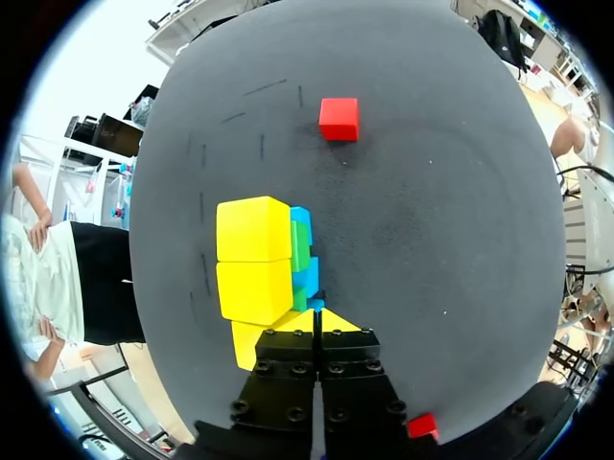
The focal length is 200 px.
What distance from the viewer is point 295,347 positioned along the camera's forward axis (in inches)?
2.66

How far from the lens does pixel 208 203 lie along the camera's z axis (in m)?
0.202

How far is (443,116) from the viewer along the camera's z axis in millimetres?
150

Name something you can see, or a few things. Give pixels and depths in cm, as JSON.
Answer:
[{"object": "yellow cubes", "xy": [254, 256], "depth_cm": 8.8}]

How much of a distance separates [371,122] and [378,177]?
0.192 ft

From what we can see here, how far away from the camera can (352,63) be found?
173mm

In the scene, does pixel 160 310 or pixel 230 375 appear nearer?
pixel 230 375

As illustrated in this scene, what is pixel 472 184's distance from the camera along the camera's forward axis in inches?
5.65

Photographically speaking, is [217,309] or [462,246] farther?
[217,309]

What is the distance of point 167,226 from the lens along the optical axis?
8.63 inches

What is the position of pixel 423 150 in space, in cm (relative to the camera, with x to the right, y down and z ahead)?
(9.8, -7.6, 15.6)

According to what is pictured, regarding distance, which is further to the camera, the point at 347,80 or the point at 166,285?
the point at 166,285

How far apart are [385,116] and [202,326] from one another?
0.308m

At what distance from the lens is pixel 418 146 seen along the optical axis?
0.513 feet

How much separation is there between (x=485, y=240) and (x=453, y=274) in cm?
4.8

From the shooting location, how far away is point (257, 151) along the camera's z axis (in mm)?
191

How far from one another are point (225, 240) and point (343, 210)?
10.6 cm

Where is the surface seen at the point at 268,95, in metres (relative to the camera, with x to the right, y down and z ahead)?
(-0.058, -0.165, 0.194)
